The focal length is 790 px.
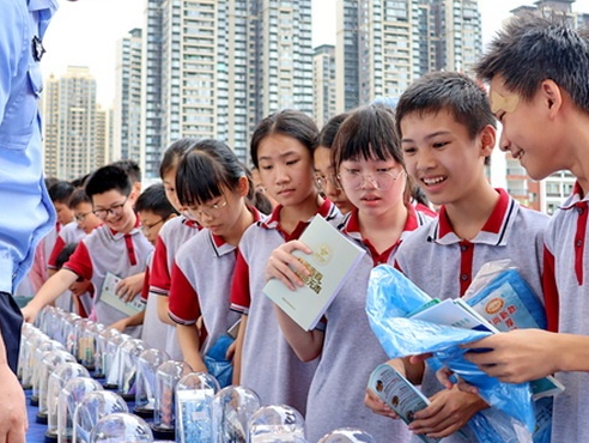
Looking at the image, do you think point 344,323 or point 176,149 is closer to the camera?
point 344,323

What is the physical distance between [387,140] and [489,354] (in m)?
0.77

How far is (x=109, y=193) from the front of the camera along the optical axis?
3.66 metres

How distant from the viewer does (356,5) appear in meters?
8.68

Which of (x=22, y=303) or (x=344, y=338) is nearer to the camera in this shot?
(x=344, y=338)

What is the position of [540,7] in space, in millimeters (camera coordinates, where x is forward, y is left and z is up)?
(1336, -424, 368)

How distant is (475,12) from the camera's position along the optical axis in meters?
8.19

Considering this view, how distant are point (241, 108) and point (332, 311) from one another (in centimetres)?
863

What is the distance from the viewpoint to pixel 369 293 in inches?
48.7

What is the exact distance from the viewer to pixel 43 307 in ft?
12.2

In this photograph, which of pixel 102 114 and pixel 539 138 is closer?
pixel 539 138

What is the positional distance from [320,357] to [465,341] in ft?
2.91

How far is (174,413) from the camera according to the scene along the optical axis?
6.21 ft

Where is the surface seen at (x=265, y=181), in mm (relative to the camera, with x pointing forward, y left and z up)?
(2164, 81, 111)

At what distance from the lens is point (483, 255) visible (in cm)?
149

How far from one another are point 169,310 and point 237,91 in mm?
7717

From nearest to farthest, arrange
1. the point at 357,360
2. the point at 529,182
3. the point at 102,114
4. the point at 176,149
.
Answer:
the point at 529,182
the point at 357,360
the point at 176,149
the point at 102,114

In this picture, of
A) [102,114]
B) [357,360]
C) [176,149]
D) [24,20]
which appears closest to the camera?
[24,20]

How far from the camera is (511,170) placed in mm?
1544

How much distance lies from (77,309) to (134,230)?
1.07m

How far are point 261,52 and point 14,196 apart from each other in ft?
29.6

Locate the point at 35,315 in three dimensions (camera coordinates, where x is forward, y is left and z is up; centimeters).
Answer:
(344, 113, -41)

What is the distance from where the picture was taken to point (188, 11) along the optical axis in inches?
376
